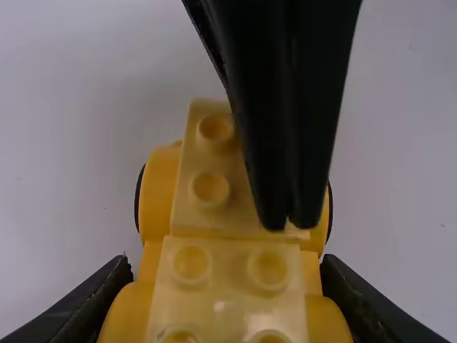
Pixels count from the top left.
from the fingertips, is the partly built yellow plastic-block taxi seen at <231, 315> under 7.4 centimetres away yes
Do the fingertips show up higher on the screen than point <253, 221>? no
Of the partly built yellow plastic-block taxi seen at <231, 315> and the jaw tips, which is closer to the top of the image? the jaw tips
